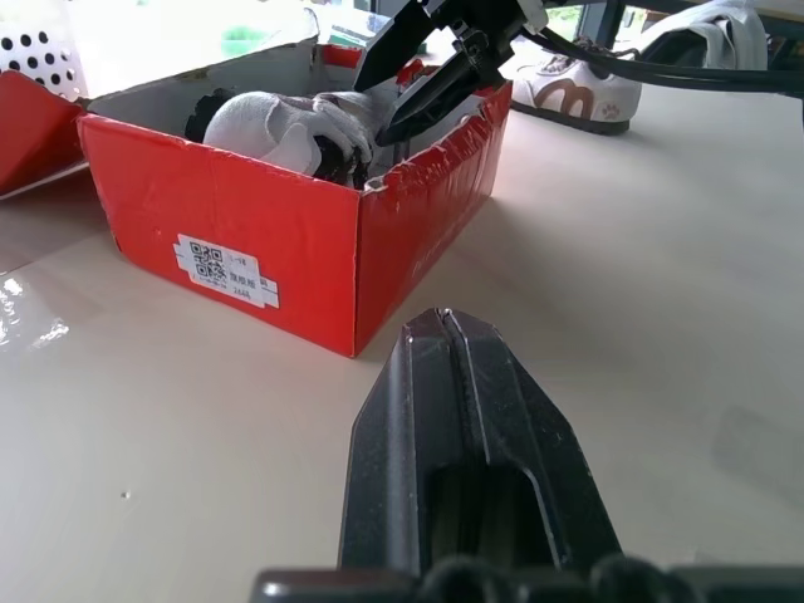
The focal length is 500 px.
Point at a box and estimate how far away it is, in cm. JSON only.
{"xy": [314, 256], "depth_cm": 18.0}
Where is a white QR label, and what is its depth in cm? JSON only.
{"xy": [228, 270], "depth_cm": 20.5}
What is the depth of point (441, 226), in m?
0.240
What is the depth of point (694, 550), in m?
0.152
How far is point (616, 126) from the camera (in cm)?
44.0
